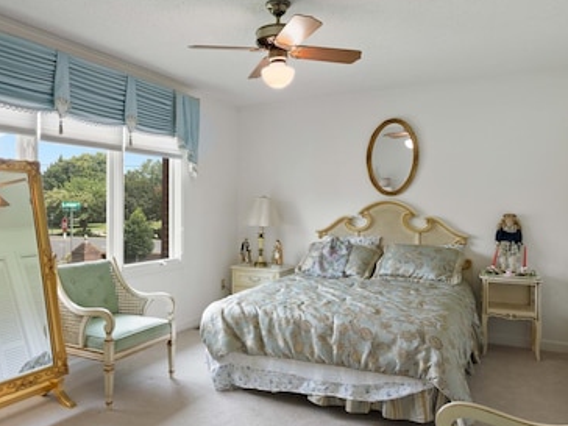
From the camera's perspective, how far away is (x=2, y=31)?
9.69 ft

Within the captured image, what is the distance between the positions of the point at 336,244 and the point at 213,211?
1422 millimetres

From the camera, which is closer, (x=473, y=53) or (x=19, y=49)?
(x=19, y=49)

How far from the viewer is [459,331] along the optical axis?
318cm

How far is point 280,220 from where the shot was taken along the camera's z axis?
5545mm

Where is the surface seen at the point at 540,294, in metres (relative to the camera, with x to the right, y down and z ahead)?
(2.18, 0.69, 4.36)

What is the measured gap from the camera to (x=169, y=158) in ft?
15.5

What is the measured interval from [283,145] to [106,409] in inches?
136

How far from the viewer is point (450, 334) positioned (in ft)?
9.75

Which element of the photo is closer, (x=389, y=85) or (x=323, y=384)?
(x=323, y=384)

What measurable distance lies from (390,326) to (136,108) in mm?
2671

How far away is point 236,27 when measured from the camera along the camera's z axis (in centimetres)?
320

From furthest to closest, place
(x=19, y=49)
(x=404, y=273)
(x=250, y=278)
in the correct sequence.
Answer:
1. (x=250, y=278)
2. (x=404, y=273)
3. (x=19, y=49)

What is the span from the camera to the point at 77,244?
12.3ft

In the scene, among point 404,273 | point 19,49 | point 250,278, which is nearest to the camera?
point 19,49

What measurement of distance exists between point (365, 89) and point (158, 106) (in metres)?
2.14

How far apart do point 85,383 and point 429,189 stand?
11.7 feet

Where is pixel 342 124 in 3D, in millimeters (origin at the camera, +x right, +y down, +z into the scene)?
(613, -959, 5286)

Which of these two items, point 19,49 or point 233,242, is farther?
point 233,242

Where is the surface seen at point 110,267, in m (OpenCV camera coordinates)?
(-1.37, 0.43, 3.72)

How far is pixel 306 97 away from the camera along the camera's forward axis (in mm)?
5406

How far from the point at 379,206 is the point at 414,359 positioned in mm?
2446

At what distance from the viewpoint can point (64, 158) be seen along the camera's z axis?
11.9ft
